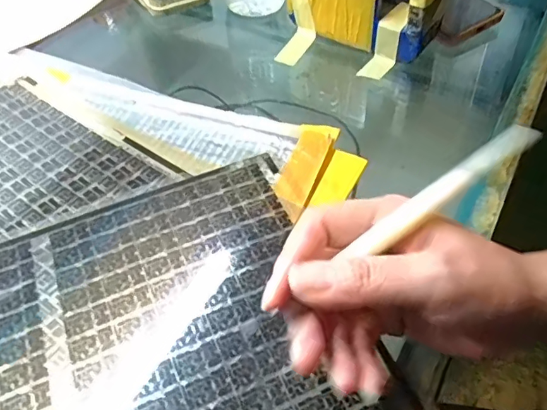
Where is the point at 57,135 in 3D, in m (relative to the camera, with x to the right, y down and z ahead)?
(-0.152, -0.049, 0.365)

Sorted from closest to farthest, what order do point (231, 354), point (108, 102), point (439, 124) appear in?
1. point (231, 354)
2. point (108, 102)
3. point (439, 124)

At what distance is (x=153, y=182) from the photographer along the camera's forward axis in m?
0.327

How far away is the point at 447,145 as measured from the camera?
0.750 m

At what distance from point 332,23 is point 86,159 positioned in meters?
0.234

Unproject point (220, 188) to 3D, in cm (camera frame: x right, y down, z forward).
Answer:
(-3.3, -1.1, 32.0)

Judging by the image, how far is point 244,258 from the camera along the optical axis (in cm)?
28.6

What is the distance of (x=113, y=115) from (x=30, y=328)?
171 millimetres

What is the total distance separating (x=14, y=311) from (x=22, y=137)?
0.471 feet

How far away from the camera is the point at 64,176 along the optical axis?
0.338 m

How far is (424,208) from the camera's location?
21.0cm

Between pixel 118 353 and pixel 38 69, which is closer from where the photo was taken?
pixel 118 353

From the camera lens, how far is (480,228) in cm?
30.4

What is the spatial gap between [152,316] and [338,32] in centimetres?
29.3

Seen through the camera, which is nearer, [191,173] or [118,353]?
[118,353]

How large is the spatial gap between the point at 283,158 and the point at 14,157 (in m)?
0.182

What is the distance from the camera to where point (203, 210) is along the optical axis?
1.015ft

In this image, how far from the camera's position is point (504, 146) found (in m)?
0.208

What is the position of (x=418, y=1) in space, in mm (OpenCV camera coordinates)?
(110, -155, 365)

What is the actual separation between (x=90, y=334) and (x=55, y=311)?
26mm

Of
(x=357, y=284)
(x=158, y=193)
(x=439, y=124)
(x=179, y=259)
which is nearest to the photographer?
(x=357, y=284)

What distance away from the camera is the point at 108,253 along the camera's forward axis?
0.294 metres
